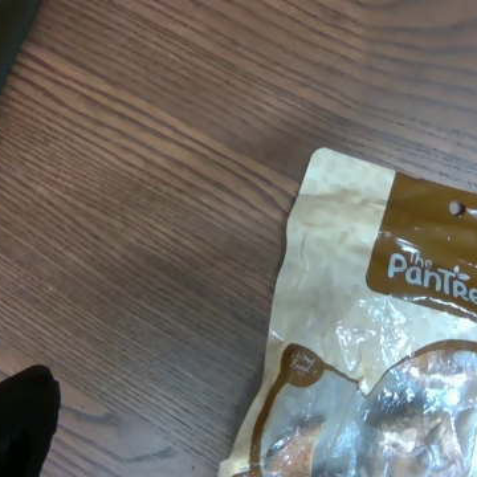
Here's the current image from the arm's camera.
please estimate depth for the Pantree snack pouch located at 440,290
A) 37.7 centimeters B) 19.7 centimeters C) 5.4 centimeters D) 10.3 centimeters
B
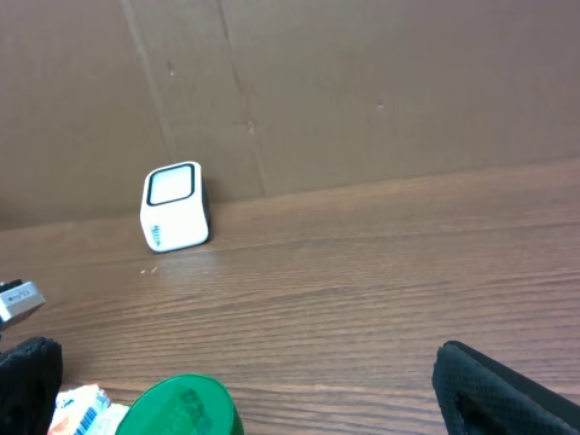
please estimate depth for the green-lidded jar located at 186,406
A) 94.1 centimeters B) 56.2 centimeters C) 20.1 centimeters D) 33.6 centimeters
C
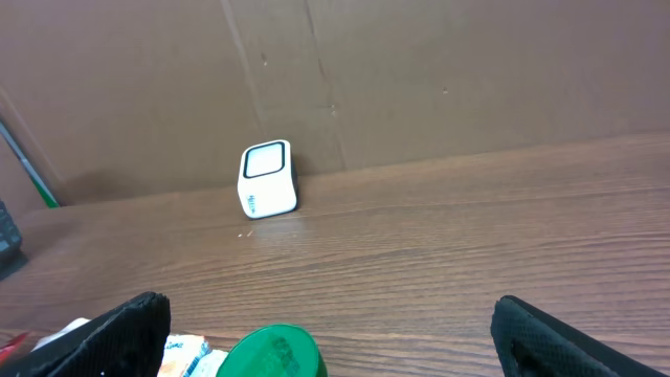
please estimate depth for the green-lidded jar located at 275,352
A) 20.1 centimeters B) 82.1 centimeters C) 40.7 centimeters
A
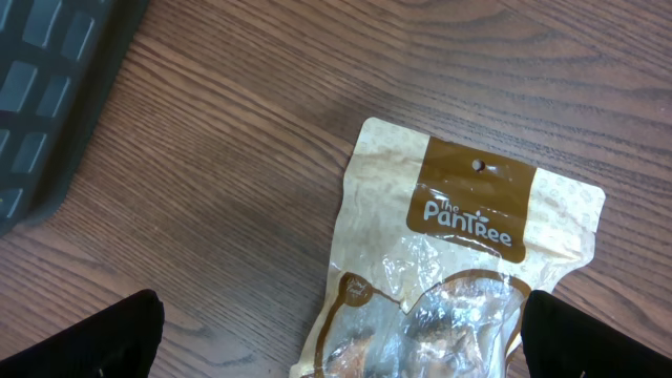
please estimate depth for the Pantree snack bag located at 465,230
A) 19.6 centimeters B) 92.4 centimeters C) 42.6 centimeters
A
